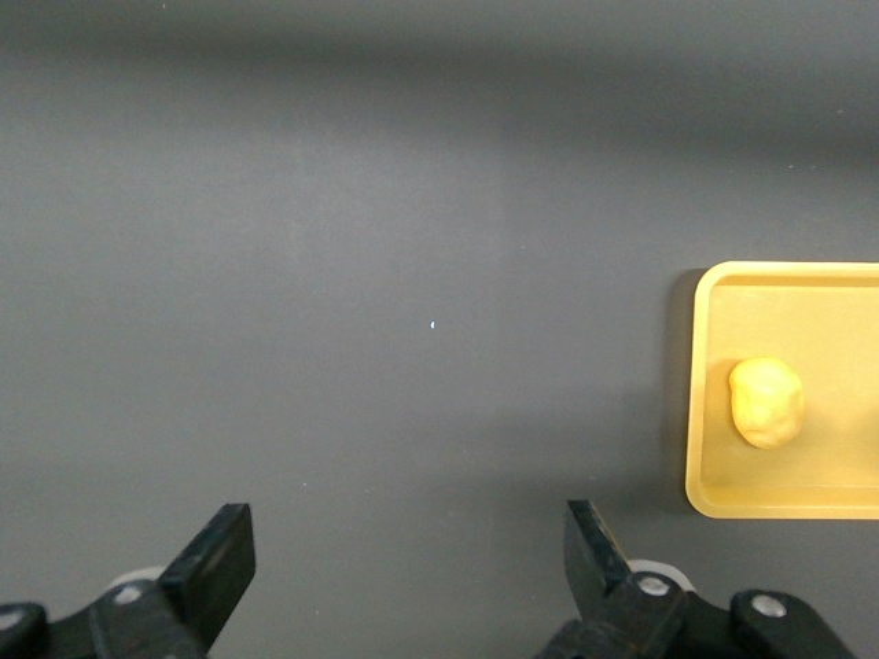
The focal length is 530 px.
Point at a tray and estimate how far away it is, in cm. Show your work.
Position in the image: (806, 315)
Edge pixels: (782, 262), (782, 516)
Size in pixels = 516 - 262 = 254 px
True size ≈ 26.7 cm
Distance from the camera = focal length · true size / size in pixels = 530 · 26.7 / 254 = 55.7 cm
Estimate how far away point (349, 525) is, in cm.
58.4
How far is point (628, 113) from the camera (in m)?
0.55
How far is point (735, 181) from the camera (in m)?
0.56
